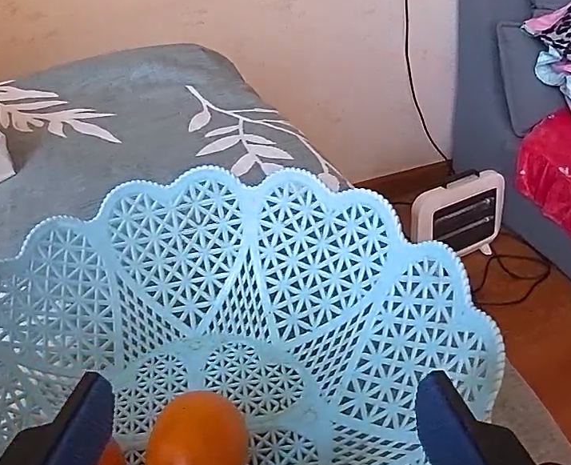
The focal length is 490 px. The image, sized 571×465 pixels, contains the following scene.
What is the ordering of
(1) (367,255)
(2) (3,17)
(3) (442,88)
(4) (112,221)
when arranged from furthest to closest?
(3) (442,88)
(2) (3,17)
(4) (112,221)
(1) (367,255)

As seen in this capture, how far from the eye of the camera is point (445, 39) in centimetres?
139.5

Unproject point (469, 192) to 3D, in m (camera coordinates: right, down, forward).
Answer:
(0.491, -0.109, 1.253)

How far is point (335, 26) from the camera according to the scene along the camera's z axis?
125.2 cm

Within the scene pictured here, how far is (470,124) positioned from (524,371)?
31.37 inches

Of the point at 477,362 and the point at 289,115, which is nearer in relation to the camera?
the point at 477,362

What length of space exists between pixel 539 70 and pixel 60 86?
1201mm

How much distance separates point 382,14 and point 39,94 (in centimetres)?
106.8

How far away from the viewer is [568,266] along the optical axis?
1214mm

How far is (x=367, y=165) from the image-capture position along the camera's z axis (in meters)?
1.538

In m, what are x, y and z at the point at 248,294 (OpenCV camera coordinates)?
(-0.017, 0.029, 0.228)

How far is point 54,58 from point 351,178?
0.943 meters

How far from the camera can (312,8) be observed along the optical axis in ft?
3.950

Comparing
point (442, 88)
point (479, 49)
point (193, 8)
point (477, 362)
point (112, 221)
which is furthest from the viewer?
point (442, 88)

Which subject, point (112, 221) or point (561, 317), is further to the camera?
point (561, 317)

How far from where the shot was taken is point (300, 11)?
1.198 m

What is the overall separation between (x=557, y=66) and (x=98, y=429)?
1.365 m

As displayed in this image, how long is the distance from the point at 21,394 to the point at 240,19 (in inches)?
45.03

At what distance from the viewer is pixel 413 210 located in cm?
123.5

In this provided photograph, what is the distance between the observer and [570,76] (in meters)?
1.088

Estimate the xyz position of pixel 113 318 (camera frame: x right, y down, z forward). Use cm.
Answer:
(-8.2, 4.0, 22.2)

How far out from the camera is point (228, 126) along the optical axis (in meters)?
0.404
